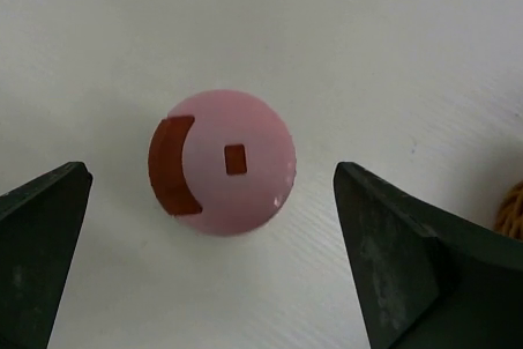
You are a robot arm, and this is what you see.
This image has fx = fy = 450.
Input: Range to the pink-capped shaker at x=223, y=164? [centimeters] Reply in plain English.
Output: Maybe 13.8 cm.
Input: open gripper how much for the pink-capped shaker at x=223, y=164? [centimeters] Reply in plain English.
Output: Somewhere near 4.6 cm.
